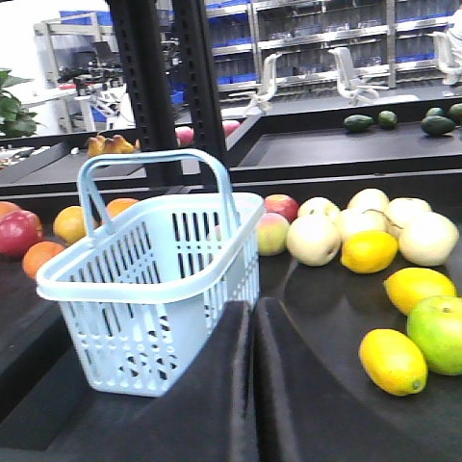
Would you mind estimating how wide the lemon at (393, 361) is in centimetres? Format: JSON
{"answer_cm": 6}
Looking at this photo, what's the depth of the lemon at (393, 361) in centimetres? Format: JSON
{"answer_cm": 47}
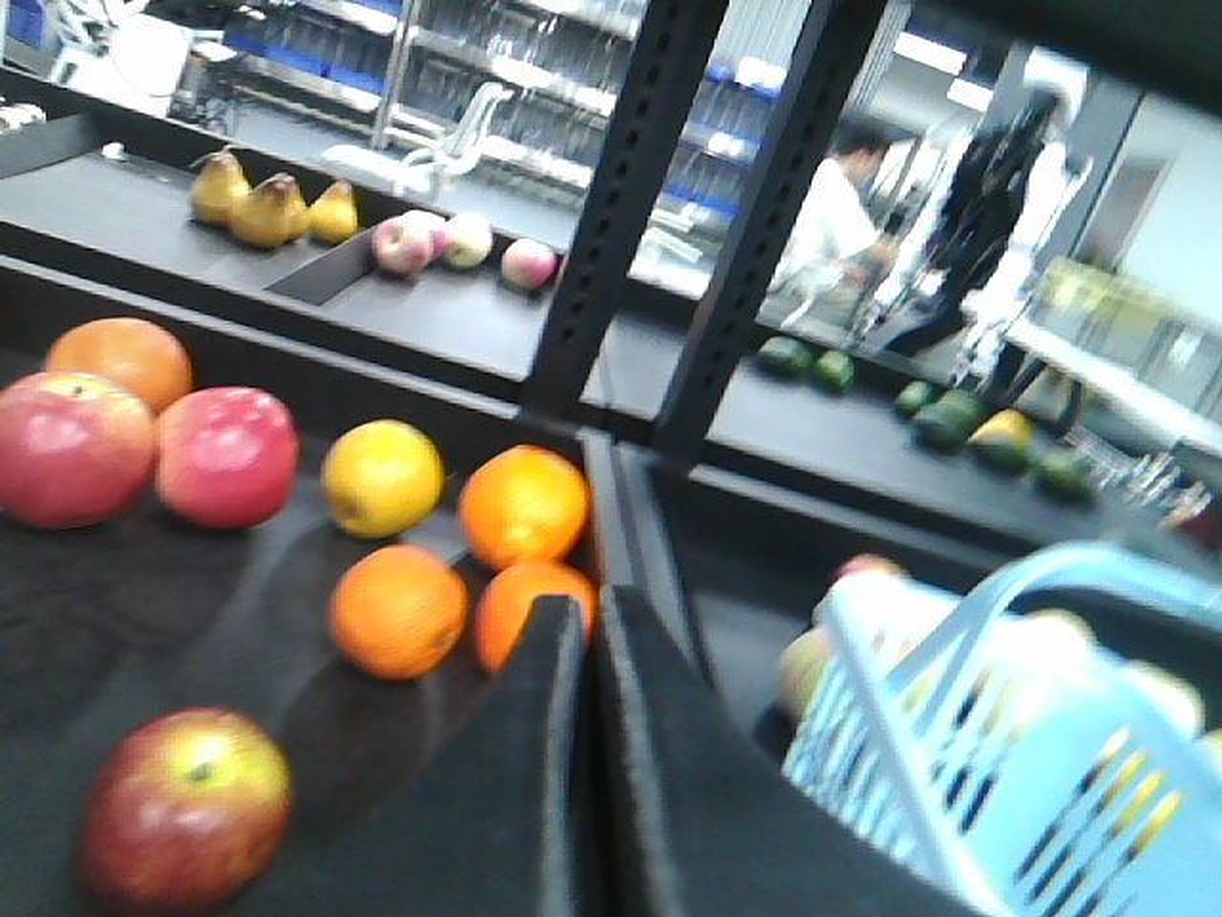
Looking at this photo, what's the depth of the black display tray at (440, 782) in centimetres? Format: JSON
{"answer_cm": 8}
